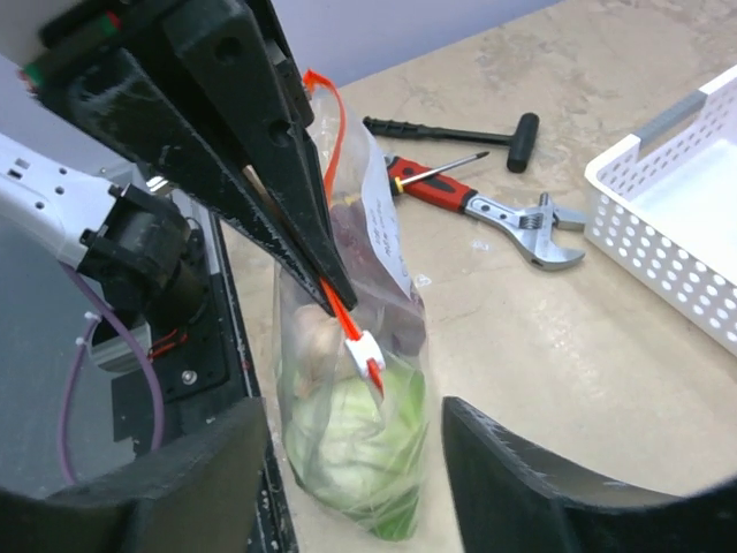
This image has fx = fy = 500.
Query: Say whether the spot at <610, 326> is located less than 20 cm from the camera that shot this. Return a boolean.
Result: False
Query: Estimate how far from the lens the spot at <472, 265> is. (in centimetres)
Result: About 48.8 cm
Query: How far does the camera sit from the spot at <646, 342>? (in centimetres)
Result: About 41.6 cm
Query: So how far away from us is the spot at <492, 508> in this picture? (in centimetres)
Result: About 9.1 cm
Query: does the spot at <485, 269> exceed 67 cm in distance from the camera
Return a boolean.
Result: False
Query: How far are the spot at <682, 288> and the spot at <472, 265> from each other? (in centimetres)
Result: About 17.4 cm
